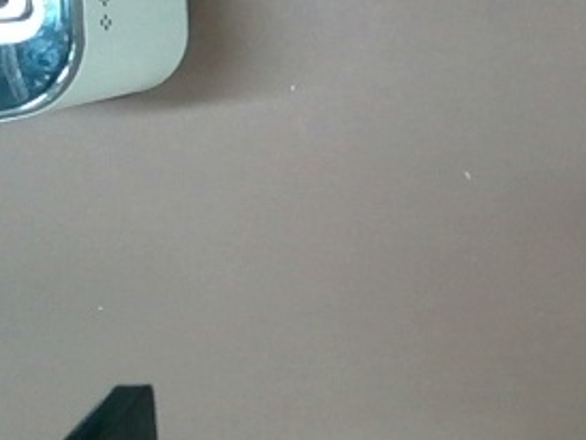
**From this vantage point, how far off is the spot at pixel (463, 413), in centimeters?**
62.6 cm.

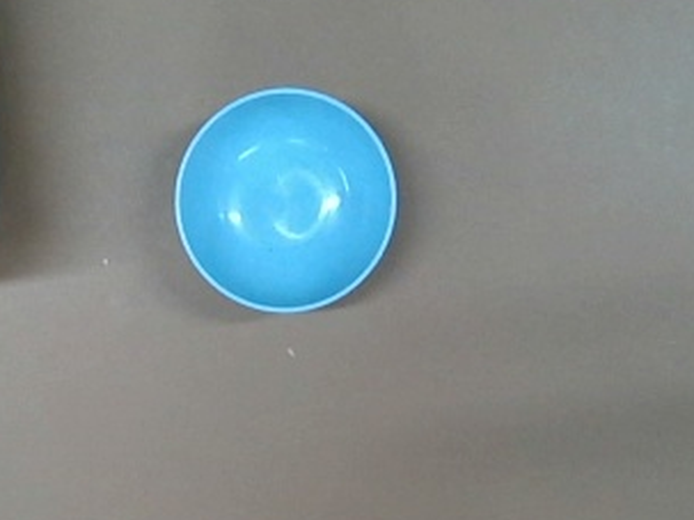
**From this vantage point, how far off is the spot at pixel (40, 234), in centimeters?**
59.3 cm.

